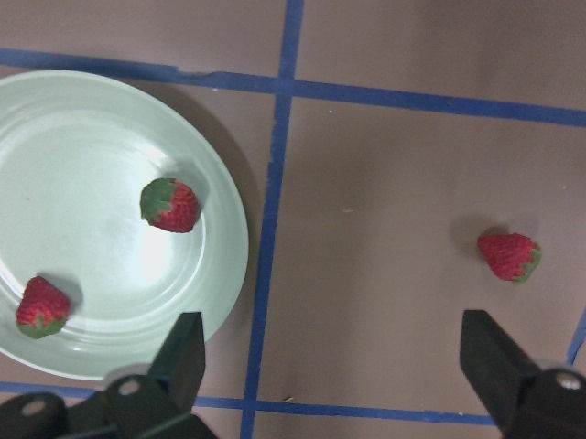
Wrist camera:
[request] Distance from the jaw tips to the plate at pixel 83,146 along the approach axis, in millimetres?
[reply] around 108 mm
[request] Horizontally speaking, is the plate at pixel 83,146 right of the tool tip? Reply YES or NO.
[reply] NO
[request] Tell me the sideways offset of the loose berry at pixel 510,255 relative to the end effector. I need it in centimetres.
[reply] 11.8 cm to the right
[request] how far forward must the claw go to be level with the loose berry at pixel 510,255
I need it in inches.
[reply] around 4.4 in
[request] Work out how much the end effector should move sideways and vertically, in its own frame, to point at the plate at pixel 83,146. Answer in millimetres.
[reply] 143 mm to the left, 60 mm up
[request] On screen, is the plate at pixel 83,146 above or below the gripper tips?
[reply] above
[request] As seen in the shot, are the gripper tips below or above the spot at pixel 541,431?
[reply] above
